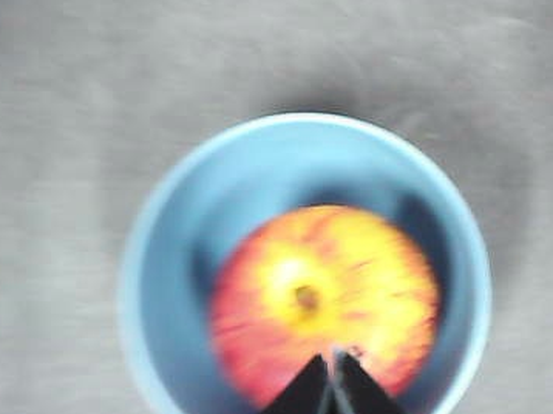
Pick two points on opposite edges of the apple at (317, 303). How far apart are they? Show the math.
Real span ~ 7.6 cm
Edges: (211, 312), (437, 293)
Span in the image = sqrt((437 - 211)**2 + (312 - 293)**2) = 227 px
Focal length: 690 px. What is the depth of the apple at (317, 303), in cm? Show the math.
Distance = focal length * real span / span in the image = 690 * 7.6 / 227 = 23.1 cm
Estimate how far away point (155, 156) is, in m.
0.298
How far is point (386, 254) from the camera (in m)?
0.222
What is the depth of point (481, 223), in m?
0.280
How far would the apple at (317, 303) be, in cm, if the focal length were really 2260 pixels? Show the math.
Distance = focal length * real span / span in the image = 2260 * 7.6 / 227 = 75.7 cm
